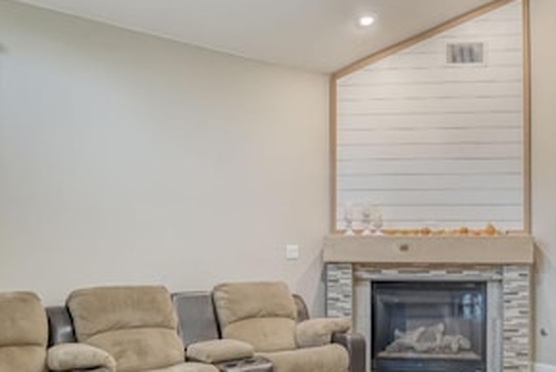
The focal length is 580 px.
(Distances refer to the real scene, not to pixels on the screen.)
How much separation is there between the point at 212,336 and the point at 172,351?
48cm

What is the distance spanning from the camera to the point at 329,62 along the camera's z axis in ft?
18.5

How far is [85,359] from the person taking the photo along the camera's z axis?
3.31m

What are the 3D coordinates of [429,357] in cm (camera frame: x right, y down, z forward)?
(141, 159, 509)

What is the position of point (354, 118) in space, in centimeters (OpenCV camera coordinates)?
(78, -66, 572)

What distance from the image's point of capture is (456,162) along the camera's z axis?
5258mm

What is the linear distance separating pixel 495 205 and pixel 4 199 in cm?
383

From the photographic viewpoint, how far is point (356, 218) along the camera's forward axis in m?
5.49

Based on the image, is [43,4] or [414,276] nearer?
[43,4]

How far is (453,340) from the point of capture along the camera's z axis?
5.18m

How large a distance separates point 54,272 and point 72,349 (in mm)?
1030

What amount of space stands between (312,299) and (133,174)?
6.62 feet

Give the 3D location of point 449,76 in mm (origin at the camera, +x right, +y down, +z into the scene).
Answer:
(1625, -1038, 5351)

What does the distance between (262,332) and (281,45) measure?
8.07 ft

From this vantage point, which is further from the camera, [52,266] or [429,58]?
[429,58]

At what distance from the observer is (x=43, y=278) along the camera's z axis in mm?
4266

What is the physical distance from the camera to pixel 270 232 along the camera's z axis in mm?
5340

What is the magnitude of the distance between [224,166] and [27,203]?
150cm

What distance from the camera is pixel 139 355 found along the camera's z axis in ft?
12.5

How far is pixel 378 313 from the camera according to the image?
211 inches

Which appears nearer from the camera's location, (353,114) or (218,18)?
(218,18)
